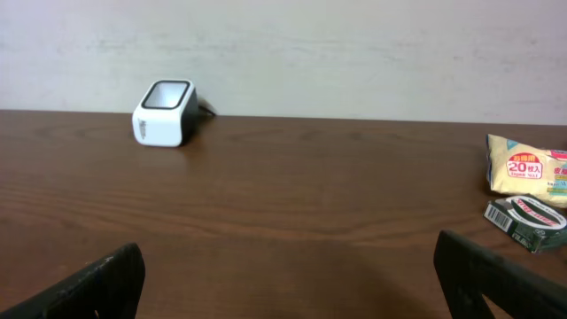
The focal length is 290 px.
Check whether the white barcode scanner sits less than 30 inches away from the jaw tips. Yes.
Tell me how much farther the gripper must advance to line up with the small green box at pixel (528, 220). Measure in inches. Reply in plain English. The remaining forward travel before the fingers are even with the small green box is 7.4 inches.
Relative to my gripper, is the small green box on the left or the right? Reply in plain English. With respect to the fingers, the small green box is located on the right.
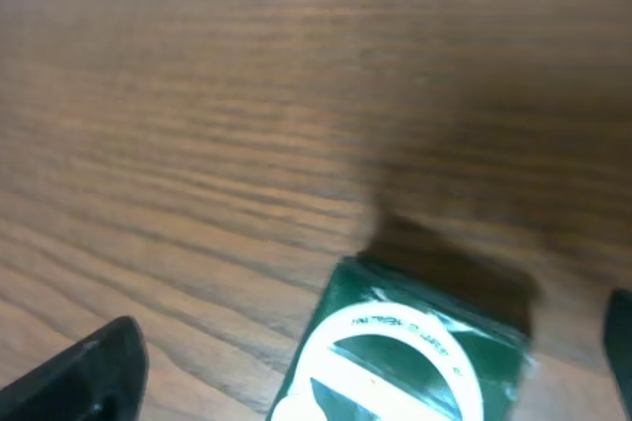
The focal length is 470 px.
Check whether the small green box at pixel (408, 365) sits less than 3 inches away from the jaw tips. Yes.
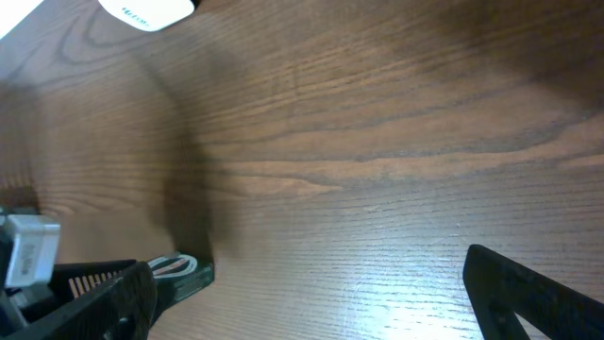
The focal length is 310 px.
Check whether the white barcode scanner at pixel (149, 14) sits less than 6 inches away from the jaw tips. No.
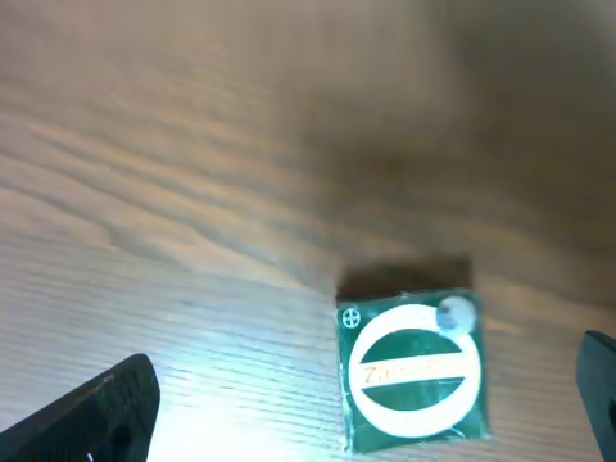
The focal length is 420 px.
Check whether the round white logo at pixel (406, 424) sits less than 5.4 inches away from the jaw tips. Yes.
